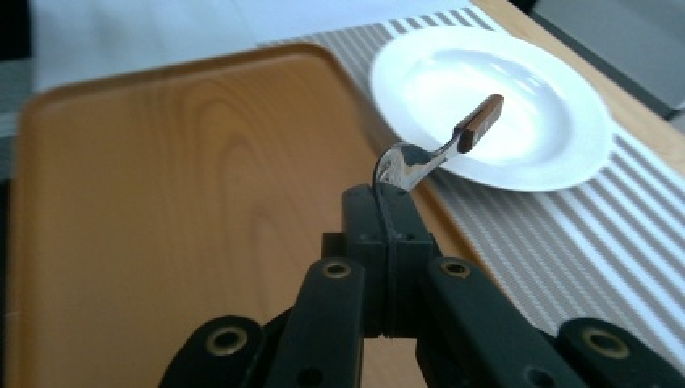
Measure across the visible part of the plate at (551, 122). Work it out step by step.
True size ≈ 21.0 cm
Edges: (373, 61), (609, 155)
Size in the image = sqrt((609 - 373)^2 + (155 - 61)^2) = 254 px
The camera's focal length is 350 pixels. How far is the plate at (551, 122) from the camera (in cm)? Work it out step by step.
Depth = focal length * true size / size in the image = 350 * 21.0 / 254 = 28.9 cm
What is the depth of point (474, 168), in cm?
25.9
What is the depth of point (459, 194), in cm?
27.8
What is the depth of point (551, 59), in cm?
34.8
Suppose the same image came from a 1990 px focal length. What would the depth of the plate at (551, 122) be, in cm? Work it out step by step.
Depth = focal length * true size / size in the image = 1990 * 21.0 / 254 = 164.5 cm
